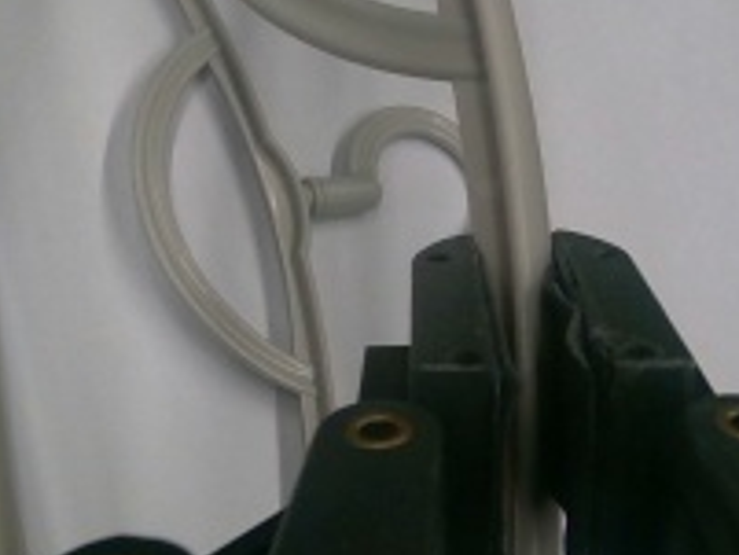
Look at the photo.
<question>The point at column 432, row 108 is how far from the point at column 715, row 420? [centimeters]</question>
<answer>24.9 centimeters</answer>
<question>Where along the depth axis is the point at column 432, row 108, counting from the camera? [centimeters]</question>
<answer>30.5 centimeters</answer>
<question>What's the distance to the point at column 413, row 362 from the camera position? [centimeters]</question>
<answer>7.8 centimeters</answer>
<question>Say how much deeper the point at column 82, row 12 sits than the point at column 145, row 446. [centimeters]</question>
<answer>3.3 centimeters</answer>
